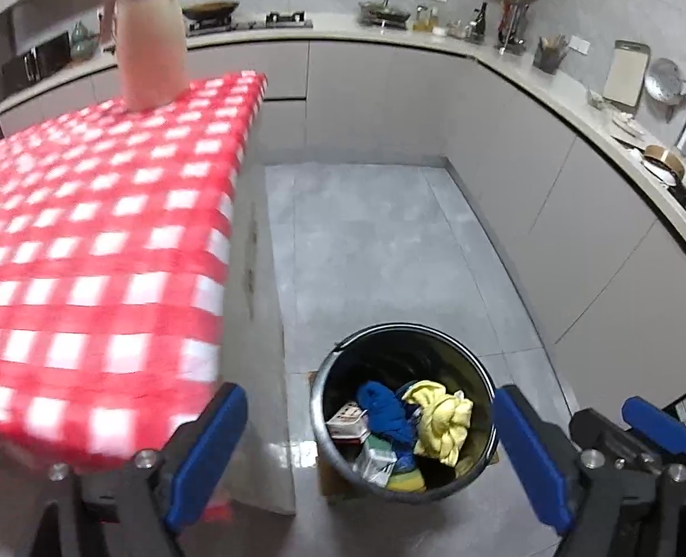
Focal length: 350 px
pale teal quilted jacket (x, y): can't see any pale teal quilted jacket
estimated depth of the blue cloth: 0.5 m
